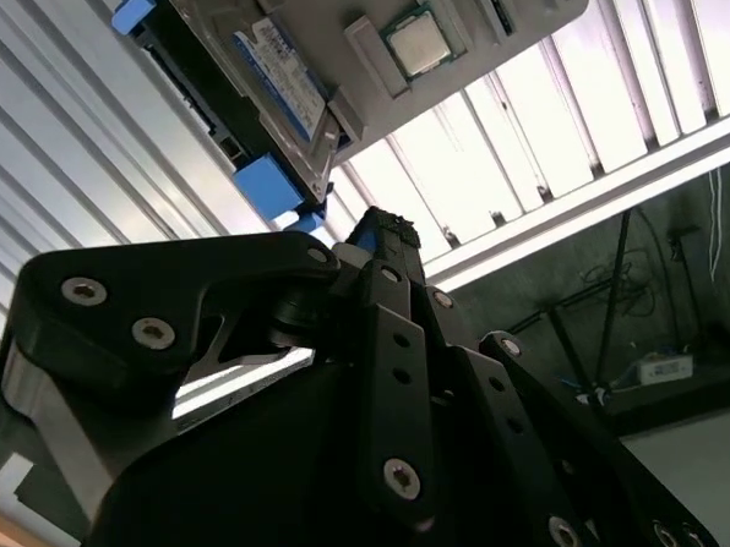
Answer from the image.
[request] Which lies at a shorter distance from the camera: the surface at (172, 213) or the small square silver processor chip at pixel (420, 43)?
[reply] small square silver processor chip at pixel (420, 43)
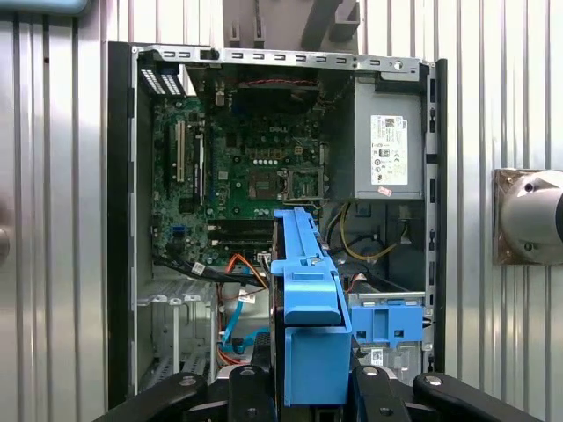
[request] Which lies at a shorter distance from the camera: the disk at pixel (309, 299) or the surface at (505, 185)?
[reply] disk at pixel (309, 299)
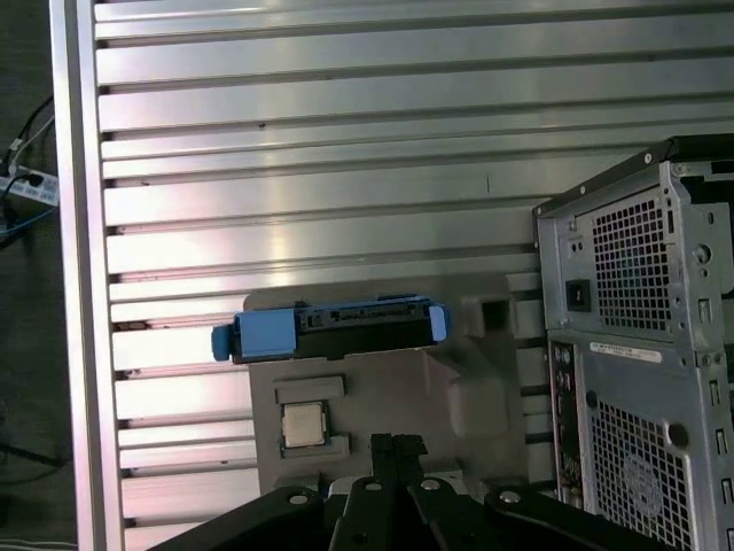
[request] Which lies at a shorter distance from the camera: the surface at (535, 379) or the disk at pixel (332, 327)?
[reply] disk at pixel (332, 327)
